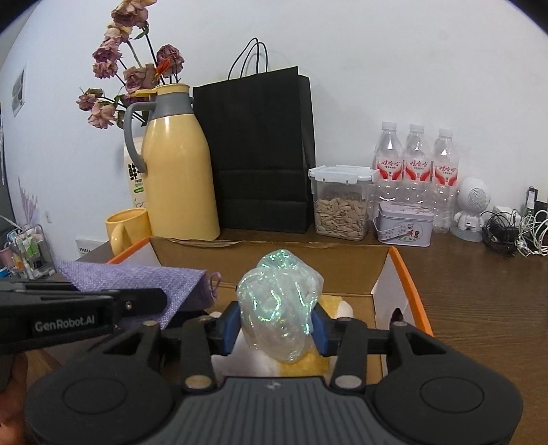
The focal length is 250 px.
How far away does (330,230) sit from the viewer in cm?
47.5

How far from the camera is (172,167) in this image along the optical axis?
0.40 m

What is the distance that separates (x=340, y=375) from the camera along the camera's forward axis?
60 millimetres

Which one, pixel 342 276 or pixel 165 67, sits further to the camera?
pixel 165 67

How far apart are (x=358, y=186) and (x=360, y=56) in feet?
1.02

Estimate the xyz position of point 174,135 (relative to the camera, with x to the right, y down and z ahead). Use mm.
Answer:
(-173, -194, 385)

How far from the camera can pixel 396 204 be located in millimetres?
451

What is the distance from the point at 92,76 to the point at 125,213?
0.72 metres

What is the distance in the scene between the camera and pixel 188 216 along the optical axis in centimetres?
43.9

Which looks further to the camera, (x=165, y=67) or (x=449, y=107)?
(x=449, y=107)

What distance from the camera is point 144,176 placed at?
40.5 cm

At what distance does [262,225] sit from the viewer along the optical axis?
52.7 centimetres

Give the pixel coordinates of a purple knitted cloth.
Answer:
(137, 277)

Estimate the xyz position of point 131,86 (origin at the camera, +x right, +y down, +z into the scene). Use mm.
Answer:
(-298, -335, 387)

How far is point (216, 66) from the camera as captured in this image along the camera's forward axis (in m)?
0.52

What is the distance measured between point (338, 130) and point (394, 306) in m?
0.43

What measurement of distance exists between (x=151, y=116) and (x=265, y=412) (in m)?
0.48

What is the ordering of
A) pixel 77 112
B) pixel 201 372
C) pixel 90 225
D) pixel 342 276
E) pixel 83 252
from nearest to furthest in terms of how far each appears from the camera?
pixel 201 372 → pixel 342 276 → pixel 77 112 → pixel 90 225 → pixel 83 252

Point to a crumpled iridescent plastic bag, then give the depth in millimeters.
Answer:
[281,301], 123 millimeters
